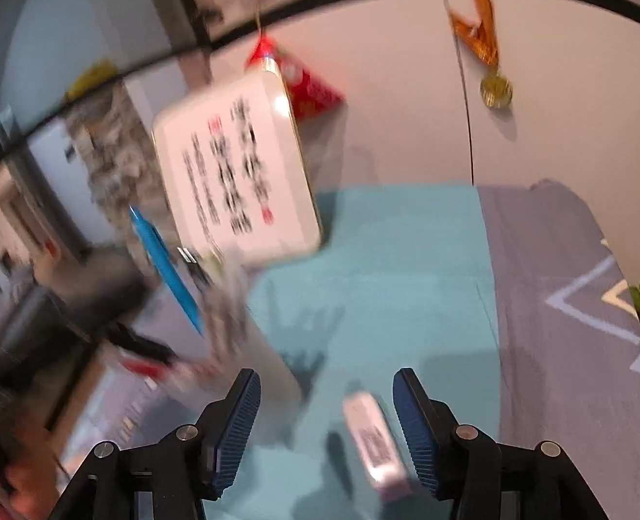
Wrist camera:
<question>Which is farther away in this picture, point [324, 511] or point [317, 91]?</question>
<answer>Point [317, 91].</answer>
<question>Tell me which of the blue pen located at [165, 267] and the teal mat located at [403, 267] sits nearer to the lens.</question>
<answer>The blue pen.</answer>
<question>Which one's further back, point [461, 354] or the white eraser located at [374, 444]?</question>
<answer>Point [461, 354].</answer>
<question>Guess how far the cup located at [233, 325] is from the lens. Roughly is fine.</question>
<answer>16 cm.</answer>
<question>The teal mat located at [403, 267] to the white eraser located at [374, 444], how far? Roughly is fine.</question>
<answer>18 cm.</answer>
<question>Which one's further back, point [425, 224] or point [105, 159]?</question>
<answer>Point [105, 159].</answer>
